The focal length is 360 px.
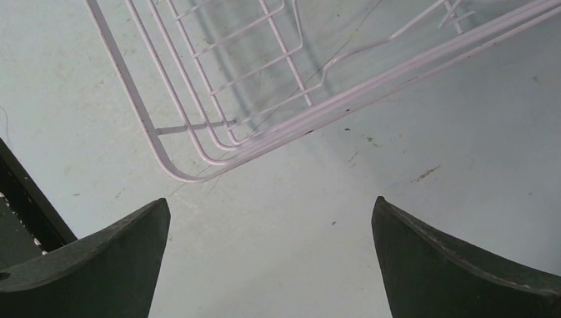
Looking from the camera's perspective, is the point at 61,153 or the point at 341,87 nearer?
the point at 341,87

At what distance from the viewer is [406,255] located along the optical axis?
112mm

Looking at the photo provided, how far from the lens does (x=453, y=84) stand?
266mm

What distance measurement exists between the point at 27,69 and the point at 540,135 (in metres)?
0.413

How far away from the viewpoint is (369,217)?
0.280 meters

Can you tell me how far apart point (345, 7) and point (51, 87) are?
0.253m

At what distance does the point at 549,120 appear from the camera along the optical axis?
0.854 feet

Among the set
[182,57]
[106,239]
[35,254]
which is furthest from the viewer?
[35,254]

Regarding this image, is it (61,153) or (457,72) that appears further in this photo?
(61,153)

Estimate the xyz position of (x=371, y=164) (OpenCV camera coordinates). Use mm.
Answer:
(69, 5, 277)

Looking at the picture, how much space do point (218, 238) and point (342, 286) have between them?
0.107m

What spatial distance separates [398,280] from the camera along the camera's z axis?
0.118 metres

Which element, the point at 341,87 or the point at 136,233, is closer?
the point at 136,233

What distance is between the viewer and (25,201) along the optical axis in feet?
1.035

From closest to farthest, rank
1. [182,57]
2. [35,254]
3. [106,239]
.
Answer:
[106,239] < [182,57] < [35,254]

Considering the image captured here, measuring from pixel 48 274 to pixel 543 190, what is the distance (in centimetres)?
30.7

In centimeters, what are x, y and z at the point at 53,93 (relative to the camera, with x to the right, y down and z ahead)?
(-19.5, -5.7, 30.3)

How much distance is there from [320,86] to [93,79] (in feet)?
0.619

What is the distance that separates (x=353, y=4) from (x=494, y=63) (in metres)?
0.111

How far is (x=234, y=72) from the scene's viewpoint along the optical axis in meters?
0.284

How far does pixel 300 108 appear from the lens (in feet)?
0.919

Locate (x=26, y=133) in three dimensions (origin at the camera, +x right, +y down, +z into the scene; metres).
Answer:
(-0.224, -0.022, 0.309)

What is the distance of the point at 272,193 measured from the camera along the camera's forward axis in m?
0.287
